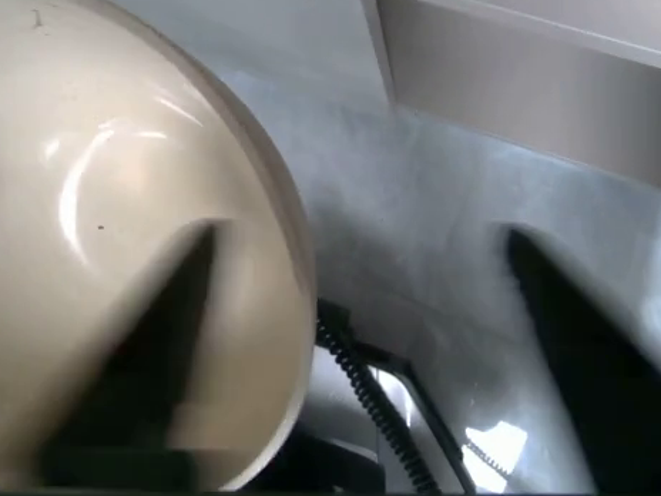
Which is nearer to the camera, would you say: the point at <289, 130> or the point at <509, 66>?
point at <509, 66>
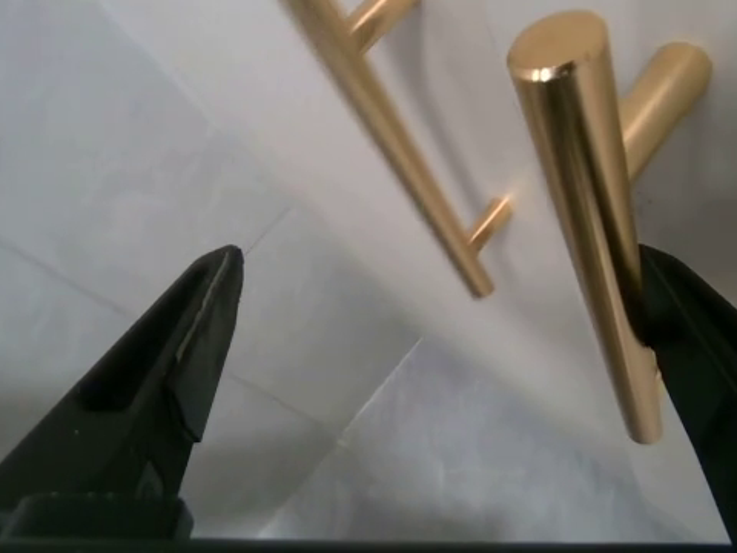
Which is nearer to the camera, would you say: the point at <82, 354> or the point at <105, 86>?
point at <105, 86>
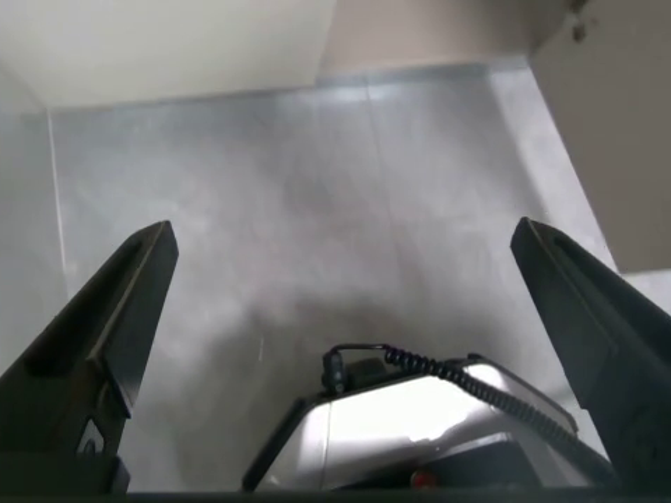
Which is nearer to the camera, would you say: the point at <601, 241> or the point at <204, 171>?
point at <204, 171>
